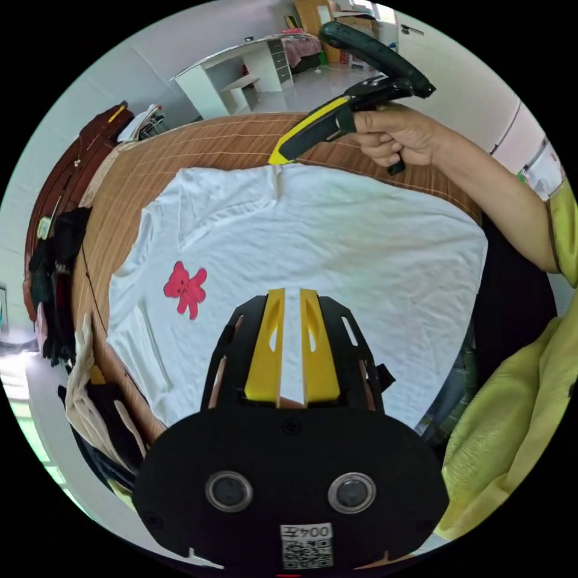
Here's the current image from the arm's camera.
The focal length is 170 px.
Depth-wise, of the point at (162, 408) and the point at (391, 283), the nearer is the point at (391, 283).
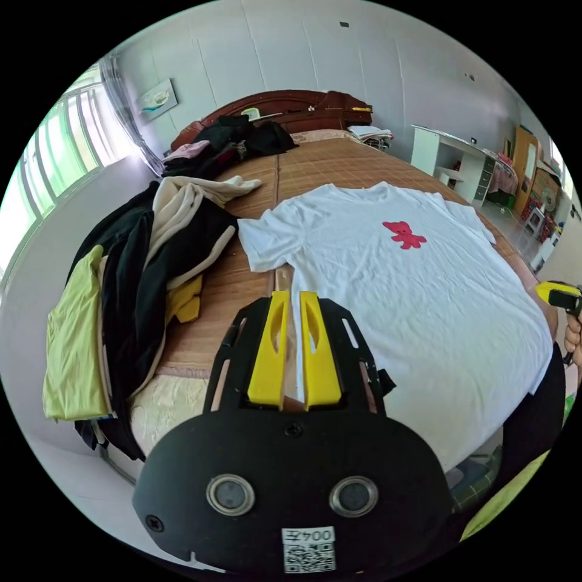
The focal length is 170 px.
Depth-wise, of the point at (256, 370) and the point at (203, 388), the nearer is the point at (256, 370).
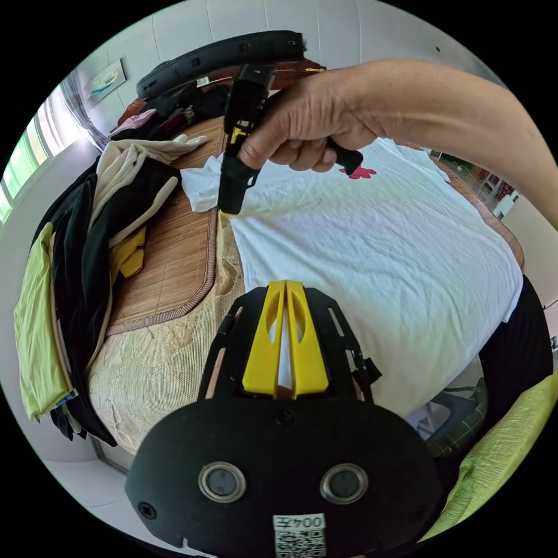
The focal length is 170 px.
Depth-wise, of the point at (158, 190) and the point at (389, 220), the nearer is the point at (389, 220).
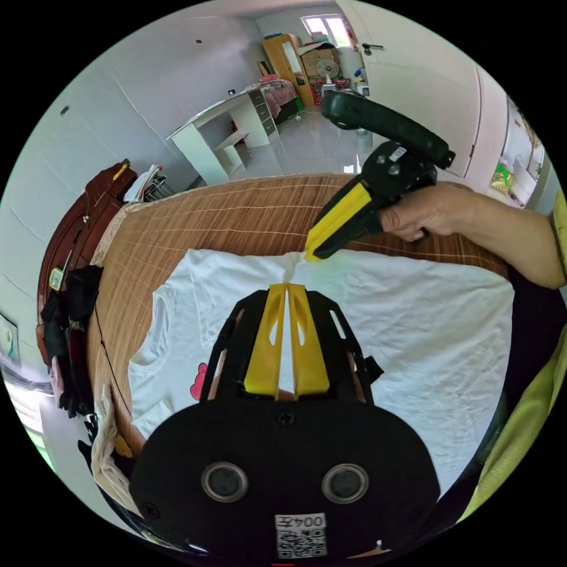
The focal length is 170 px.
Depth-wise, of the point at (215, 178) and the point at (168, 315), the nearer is the point at (168, 315).
